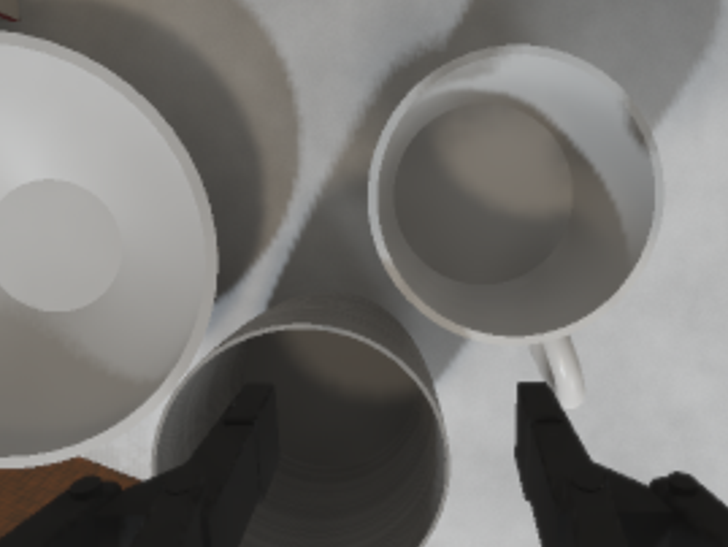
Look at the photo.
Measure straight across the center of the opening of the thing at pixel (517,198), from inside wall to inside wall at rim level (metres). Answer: 0.087 m.
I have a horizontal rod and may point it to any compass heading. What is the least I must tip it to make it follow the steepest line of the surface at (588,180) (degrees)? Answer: 82 degrees.
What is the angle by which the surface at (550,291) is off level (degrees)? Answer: 85 degrees.
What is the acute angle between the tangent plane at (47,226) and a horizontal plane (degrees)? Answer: 0 degrees.
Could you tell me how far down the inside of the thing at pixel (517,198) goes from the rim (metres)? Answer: 0.073 m.
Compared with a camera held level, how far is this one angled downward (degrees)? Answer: 82 degrees.
